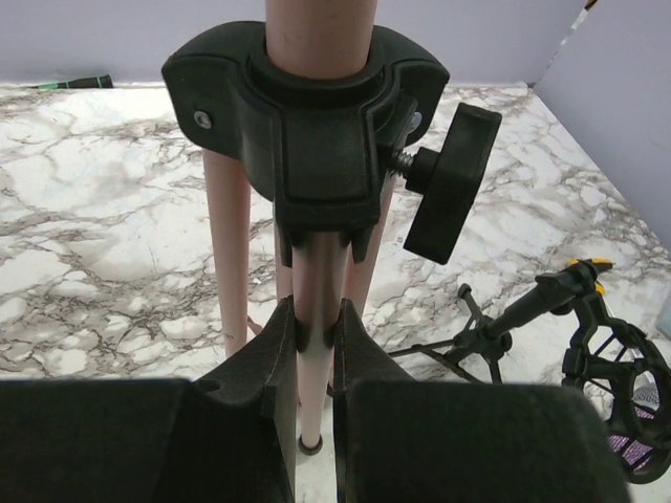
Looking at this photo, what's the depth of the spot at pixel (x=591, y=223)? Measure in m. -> Looks like 0.630 meters.
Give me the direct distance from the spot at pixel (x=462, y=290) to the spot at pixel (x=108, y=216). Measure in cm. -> It's about 38.9 centimeters.
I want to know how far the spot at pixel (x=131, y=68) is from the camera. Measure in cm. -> Depth: 52.3 centimeters.
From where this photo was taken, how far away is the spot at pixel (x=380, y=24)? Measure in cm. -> 60.1 centimeters, roughly.
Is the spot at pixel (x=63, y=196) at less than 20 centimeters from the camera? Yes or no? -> No
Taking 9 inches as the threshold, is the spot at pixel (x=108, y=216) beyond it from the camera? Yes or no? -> Yes
